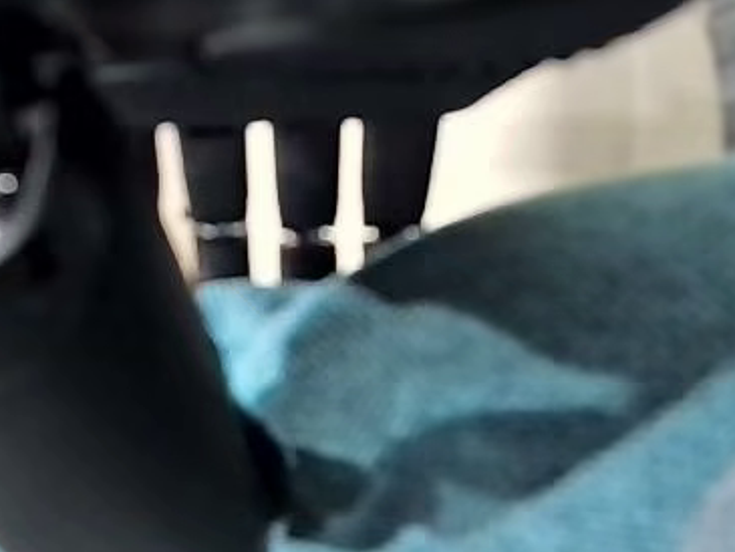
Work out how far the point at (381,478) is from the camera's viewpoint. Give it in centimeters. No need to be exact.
9 cm.
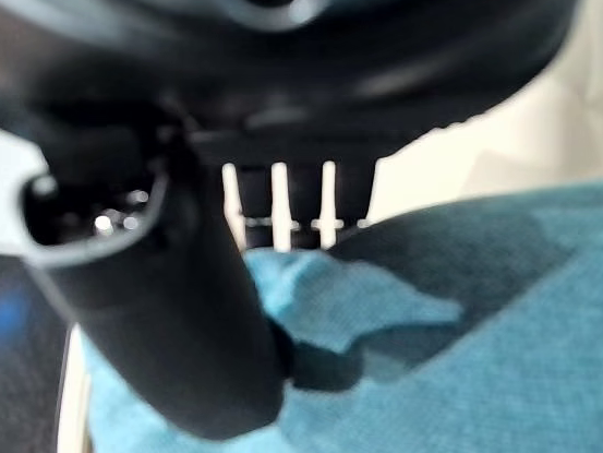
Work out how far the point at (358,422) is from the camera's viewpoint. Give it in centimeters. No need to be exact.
8 cm.
